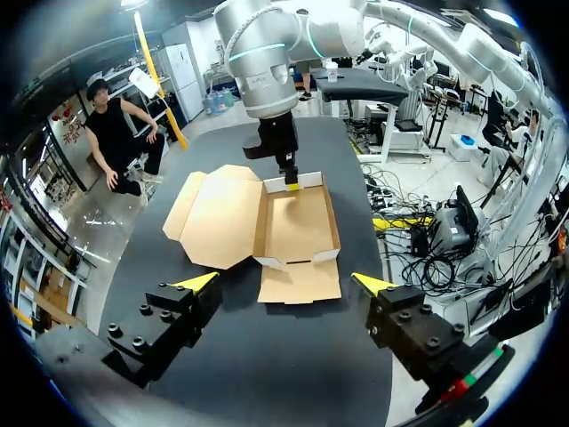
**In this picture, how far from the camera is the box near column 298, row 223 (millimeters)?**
389

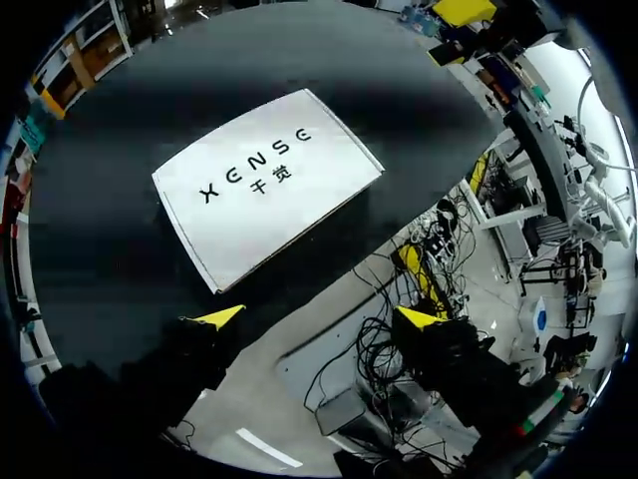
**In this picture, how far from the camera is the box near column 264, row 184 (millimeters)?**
180

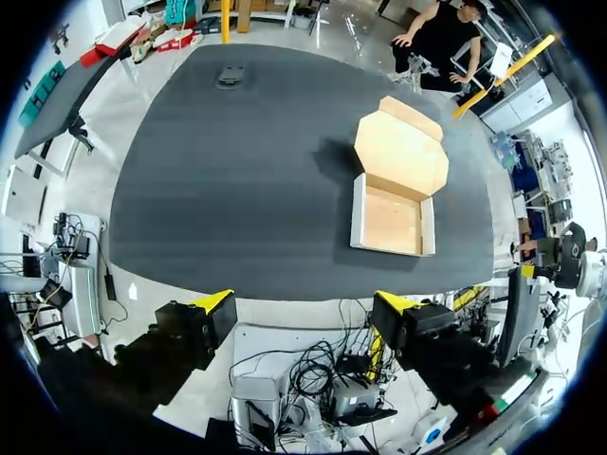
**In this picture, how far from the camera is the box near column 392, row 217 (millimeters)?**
408

